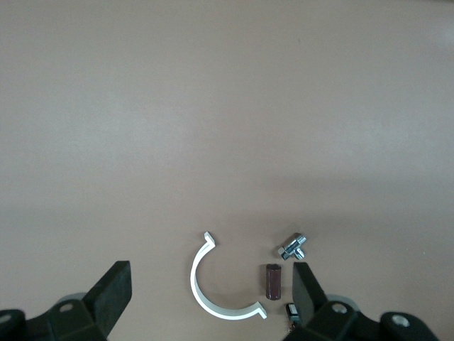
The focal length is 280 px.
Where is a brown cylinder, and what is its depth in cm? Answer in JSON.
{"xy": [273, 269], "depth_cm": 51.8}
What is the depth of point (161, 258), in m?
0.535
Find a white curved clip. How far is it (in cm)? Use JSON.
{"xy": [228, 314], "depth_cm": 52.9}
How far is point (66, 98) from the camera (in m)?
0.508
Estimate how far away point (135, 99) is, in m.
0.511
